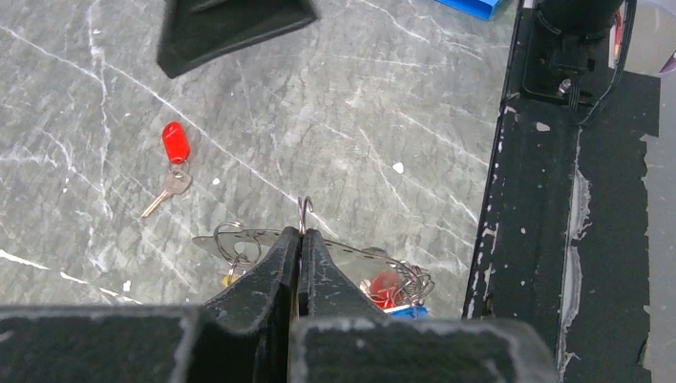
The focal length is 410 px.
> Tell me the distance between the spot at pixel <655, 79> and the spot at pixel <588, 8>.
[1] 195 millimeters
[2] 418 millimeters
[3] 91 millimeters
3
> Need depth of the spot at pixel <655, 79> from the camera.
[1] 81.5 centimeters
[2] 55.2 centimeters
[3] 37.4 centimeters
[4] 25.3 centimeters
3
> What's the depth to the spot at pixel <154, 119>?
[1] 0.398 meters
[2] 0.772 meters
1
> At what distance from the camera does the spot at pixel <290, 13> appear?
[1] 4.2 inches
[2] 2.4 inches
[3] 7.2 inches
3
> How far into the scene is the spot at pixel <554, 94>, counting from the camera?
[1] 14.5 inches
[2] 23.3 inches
1
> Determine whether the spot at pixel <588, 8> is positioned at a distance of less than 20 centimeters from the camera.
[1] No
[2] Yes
1
